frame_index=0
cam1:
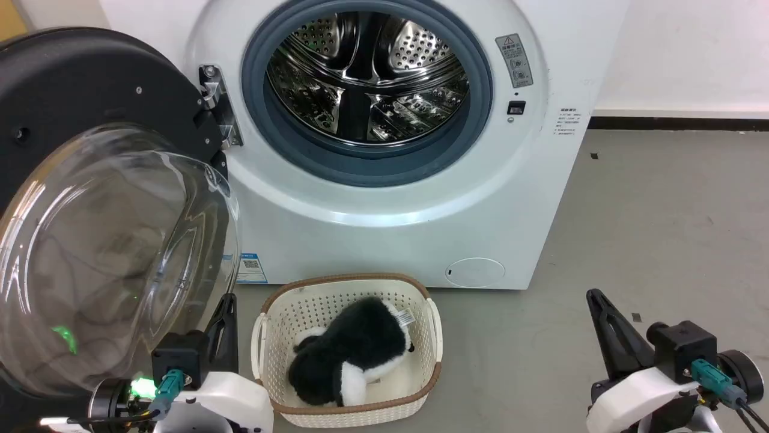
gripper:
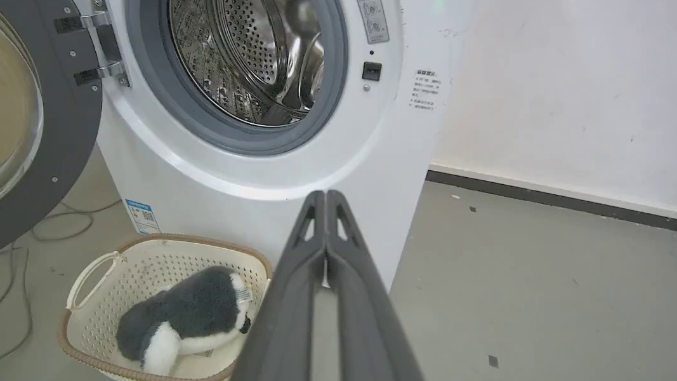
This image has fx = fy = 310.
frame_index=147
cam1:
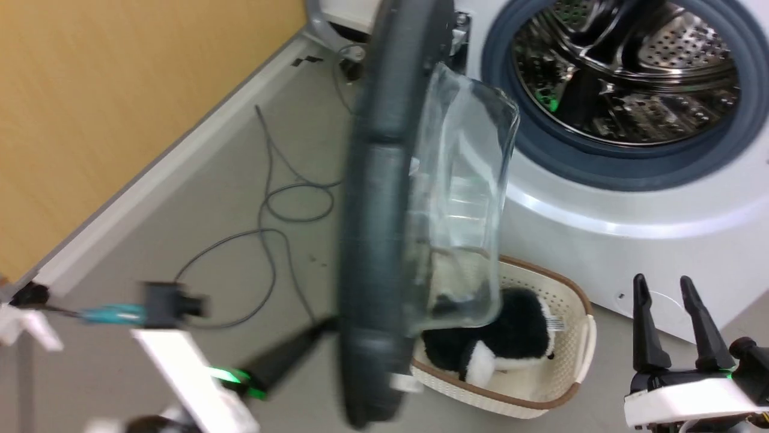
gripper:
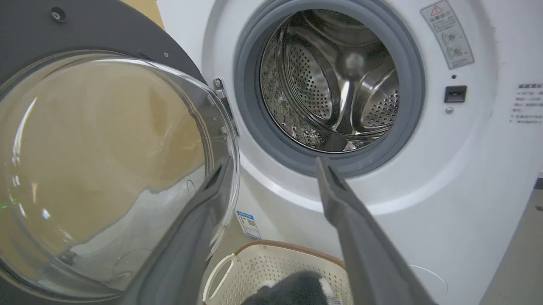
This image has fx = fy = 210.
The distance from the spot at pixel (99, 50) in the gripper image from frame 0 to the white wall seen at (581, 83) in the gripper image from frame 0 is 40 inches.
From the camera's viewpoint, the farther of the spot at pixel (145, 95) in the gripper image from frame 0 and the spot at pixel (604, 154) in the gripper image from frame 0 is the spot at pixel (604, 154) in the gripper image from frame 0.
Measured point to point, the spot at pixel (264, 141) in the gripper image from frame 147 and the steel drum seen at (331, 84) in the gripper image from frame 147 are 14 inches apart.
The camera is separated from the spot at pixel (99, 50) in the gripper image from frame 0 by 17 inches.
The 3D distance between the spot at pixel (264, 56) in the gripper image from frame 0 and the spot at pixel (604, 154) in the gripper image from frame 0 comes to 37 inches.
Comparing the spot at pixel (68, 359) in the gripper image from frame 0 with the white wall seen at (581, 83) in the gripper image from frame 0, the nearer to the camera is the spot at pixel (68, 359) in the gripper image from frame 0.
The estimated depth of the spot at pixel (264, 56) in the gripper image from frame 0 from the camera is 31 inches.
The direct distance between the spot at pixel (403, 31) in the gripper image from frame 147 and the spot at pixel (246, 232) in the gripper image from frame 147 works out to 26 inches.
